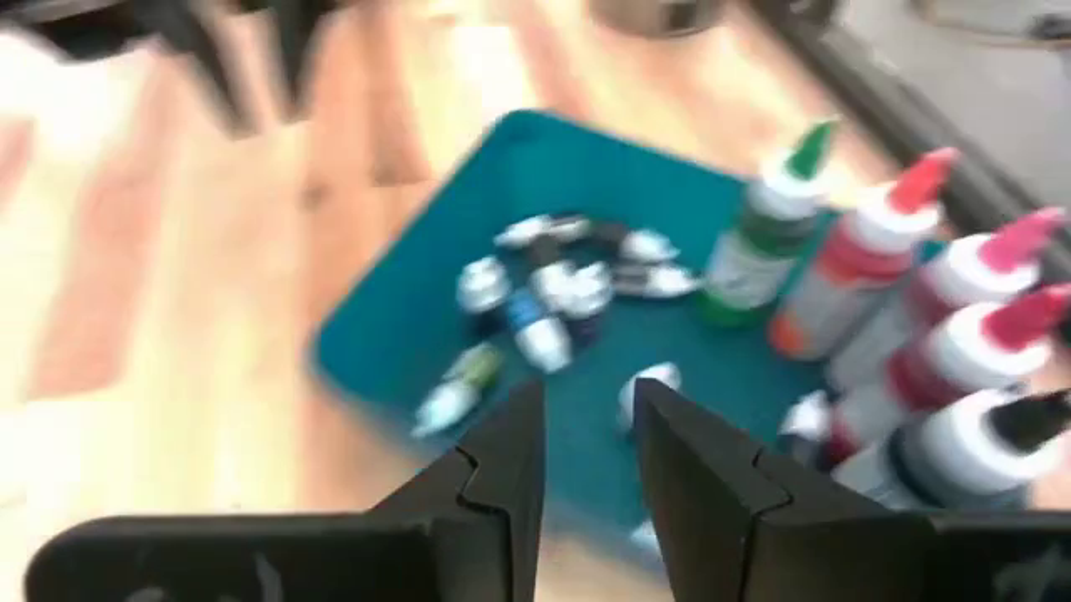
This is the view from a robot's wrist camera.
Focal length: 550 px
From the viewpoint of this photo, the bottle at pixel x=864, y=260 is 9 inches away.
Measured from the camera, the white cap at pixel x=541, y=340 is 11 inches away.
